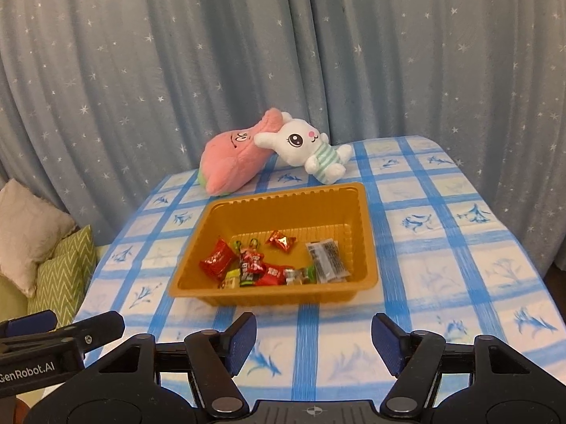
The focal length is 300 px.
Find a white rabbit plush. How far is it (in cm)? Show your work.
Location: (298, 141)
Opposite edges: (276, 132), (345, 169)
Span in pixels = sqrt((345 - 276)^2 + (169 - 132)^2) = 78 px
Actual span ≈ 15.4 cm
Distance from the camera = focal length * actual span / span in pixels = 300 * 15.4 / 78 = 59.2 cm
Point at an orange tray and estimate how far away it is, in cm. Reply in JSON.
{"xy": [322, 212], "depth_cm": 49.1}
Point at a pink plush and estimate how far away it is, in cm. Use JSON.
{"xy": [231, 159], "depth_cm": 58.5}
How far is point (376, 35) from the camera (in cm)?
62.5
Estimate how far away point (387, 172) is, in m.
0.620
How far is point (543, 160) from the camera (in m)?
0.814
